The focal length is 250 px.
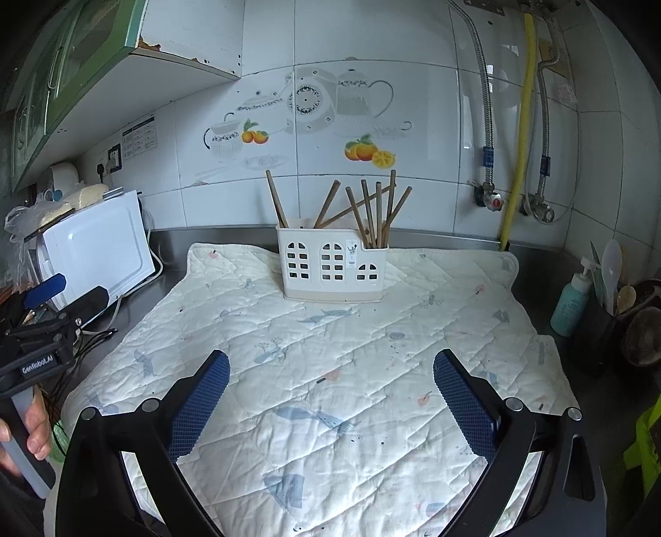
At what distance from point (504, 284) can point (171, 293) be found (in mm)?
765

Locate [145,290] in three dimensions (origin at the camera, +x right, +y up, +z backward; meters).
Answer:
(-0.492, -0.024, -0.551)

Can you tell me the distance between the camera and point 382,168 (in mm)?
459

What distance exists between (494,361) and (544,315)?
0.24 metres

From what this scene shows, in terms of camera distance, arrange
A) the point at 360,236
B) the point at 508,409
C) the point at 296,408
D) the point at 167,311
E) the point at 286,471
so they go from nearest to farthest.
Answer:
1. the point at 508,409
2. the point at 286,471
3. the point at 296,408
4. the point at 360,236
5. the point at 167,311

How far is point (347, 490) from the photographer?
181mm

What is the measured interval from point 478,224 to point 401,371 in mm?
359

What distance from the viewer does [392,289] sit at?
51.0 cm

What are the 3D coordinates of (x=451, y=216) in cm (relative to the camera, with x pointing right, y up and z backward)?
(25.3, 13.4, -47.4)

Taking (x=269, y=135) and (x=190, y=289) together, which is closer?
(x=269, y=135)

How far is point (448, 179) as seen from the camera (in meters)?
0.44

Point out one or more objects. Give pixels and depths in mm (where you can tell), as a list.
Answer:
- teal soap bottle [572, 304]
- yellow hose [522, 136]: 314 mm

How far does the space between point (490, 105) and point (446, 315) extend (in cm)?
40.8

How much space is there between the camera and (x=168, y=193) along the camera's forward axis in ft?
1.85

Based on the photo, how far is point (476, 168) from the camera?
41.4cm

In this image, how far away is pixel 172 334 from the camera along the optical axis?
0.39m

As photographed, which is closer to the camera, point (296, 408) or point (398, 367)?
point (296, 408)

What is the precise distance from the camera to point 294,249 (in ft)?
1.43
